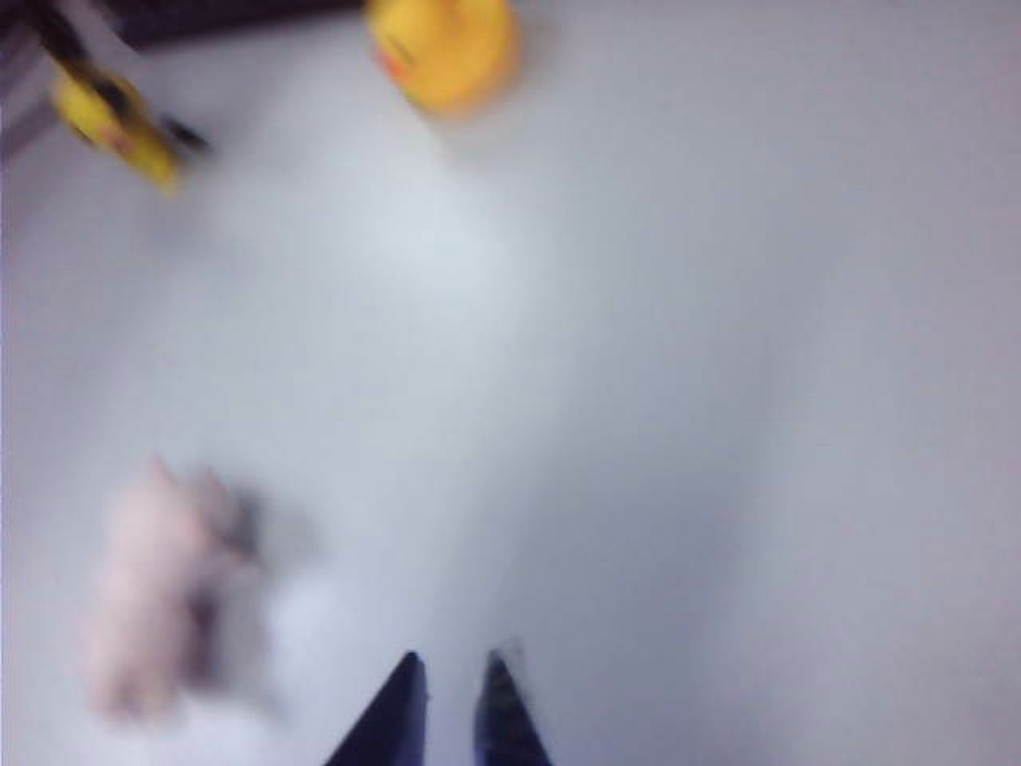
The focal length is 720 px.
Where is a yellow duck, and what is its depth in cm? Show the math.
Position in the image: (449, 51)
Opposite edges: (380, 57), (517, 57)
Size in pixels = 517 - 380 = 137 px
Physical size: about 4.9 cm
Depth = focal length * physical size / size in pixels = 720 * 4.9 / 137 = 25.8 cm
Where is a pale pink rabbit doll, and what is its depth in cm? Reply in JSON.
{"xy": [176, 554], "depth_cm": 20.2}
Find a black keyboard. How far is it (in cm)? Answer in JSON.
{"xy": [144, 23], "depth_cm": 34.8}
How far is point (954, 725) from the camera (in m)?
0.144
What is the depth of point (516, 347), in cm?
21.5
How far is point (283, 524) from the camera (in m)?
0.216
